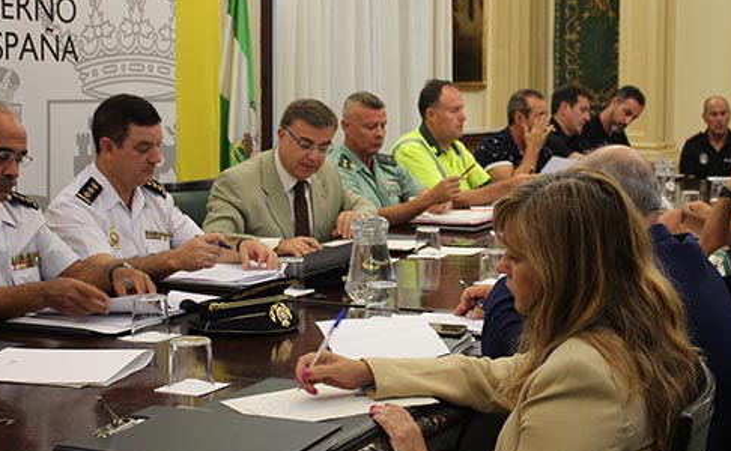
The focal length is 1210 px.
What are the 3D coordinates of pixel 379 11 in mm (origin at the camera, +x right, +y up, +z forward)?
(91, 1355, 7656)

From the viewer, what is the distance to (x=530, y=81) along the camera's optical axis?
10888 mm

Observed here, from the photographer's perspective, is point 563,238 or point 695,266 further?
point 695,266

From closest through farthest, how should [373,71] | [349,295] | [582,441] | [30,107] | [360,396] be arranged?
[582,441] < [360,396] < [349,295] < [30,107] < [373,71]

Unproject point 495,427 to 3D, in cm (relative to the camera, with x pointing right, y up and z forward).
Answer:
(31, -48, 284)

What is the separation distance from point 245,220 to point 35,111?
90 centimetres

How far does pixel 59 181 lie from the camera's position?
4.81m

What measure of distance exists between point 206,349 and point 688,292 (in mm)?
924

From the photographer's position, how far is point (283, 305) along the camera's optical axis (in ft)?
9.55

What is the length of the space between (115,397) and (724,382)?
1.13m

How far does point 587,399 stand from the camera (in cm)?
168

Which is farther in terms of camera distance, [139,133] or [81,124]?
[81,124]

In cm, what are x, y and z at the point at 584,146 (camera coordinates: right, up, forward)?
(164, 59, 900)

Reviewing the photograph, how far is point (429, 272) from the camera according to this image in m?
3.81

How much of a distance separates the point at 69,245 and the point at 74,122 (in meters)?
1.22

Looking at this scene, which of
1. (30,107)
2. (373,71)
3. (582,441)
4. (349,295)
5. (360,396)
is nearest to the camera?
(582,441)

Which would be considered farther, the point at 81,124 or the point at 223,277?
the point at 81,124

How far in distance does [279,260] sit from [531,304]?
2023 millimetres

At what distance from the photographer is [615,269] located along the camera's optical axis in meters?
1.77

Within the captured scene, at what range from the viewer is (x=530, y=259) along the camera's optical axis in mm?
1785

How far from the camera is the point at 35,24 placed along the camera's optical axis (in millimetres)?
4658

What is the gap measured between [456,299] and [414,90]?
481 cm

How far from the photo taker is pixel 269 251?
3706mm
